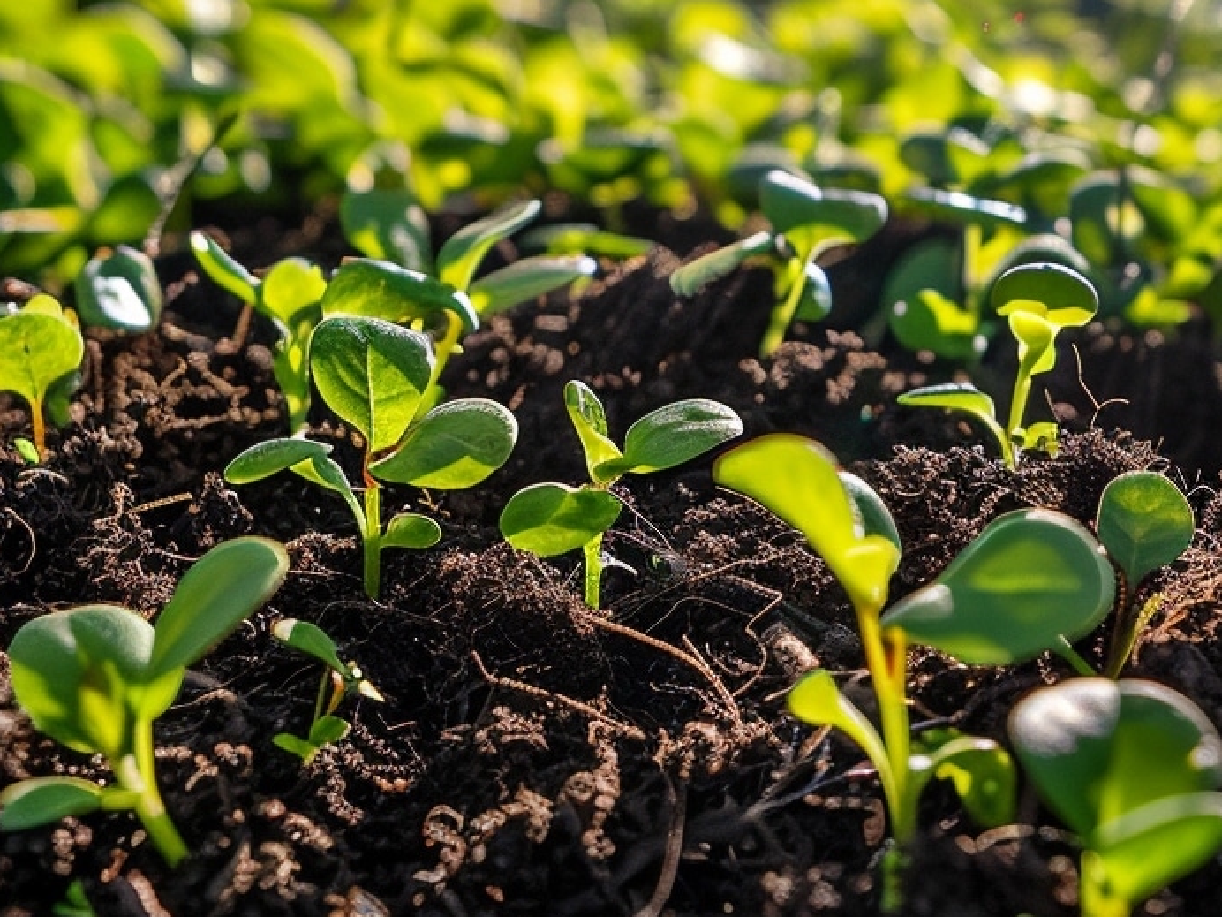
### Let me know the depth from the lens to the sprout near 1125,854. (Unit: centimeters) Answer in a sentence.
Its depth is about 17.9 centimeters.

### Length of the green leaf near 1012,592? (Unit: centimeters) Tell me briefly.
close to 2.4 centimeters

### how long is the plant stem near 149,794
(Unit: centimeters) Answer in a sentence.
My estimate is 1.7 centimeters.

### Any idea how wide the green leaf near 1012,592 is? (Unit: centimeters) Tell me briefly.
About 1.4 centimeters, judging by the image.

